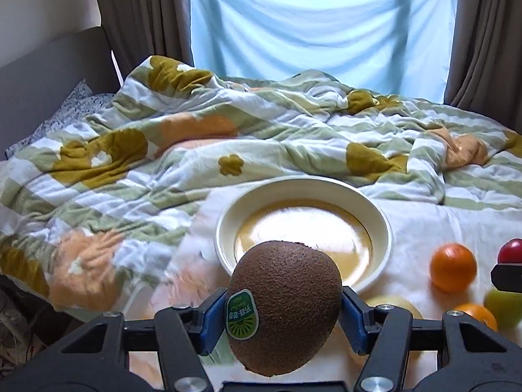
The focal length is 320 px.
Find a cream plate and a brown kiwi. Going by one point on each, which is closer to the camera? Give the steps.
Cream plate: pixel (326, 215), depth ≈ 39.0 cm
Brown kiwi: pixel (294, 282), depth ≈ 11.7 cm
Depths: 11.7 < 39.0
Closer to the camera: brown kiwi
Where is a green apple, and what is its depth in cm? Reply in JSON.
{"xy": [508, 307], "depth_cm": 24.8}
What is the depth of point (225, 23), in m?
1.298
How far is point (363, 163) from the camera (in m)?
0.754
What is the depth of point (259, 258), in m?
0.126
